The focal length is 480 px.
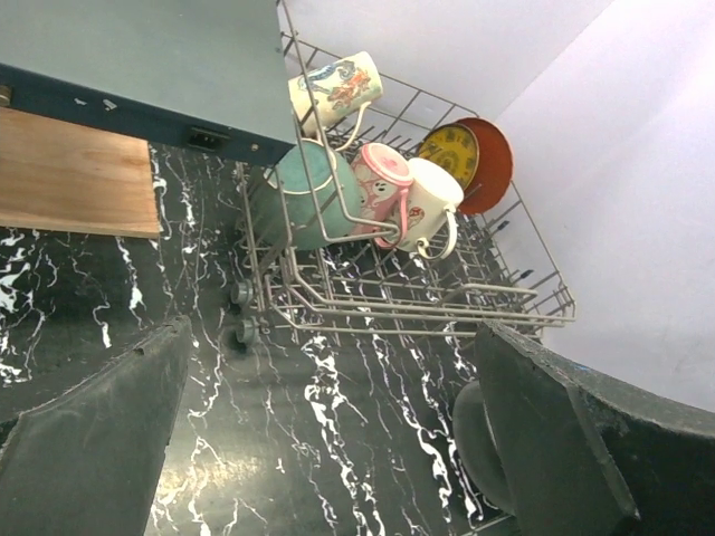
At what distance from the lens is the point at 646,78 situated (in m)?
0.810

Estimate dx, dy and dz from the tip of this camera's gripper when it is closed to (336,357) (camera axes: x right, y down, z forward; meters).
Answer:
(-0.020, 0.100, 0.489)

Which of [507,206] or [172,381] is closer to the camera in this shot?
[172,381]

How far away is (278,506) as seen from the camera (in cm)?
48.9

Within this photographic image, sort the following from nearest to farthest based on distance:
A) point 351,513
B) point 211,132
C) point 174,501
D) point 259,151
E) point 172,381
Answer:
point 172,381 < point 211,132 < point 259,151 < point 174,501 < point 351,513

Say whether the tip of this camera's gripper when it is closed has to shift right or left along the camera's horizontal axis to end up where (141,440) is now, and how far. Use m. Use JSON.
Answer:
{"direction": "left", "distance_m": 0.043}

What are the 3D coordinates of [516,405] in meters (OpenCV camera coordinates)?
(0.038, 0.033, 0.117)

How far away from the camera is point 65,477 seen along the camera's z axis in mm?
80

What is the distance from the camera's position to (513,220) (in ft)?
3.298

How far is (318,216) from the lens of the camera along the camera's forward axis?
0.534 meters

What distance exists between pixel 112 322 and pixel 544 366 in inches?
19.60

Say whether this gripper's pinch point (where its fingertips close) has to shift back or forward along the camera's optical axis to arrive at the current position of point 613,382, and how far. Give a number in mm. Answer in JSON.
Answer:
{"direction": "back", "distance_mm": 51}

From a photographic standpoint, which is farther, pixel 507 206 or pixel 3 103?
pixel 507 206

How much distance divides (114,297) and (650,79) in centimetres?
86.9

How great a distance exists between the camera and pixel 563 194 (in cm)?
91.8

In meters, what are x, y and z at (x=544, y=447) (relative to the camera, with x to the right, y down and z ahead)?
(0.039, 0.038, 0.102)

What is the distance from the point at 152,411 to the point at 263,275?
48.1 cm

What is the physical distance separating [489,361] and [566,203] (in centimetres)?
86.2

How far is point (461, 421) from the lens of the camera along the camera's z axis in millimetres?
692

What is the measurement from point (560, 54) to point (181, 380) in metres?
1.007

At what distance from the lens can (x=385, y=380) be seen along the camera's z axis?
2.180 ft

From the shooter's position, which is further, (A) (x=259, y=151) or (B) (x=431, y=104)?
(B) (x=431, y=104)

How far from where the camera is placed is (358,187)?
66.2cm

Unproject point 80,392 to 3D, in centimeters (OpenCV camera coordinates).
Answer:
(-5.0, 2.3, 8.5)

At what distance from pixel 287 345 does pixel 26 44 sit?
0.415m

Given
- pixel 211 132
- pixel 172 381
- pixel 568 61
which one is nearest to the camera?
pixel 172 381

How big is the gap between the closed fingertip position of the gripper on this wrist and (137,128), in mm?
272
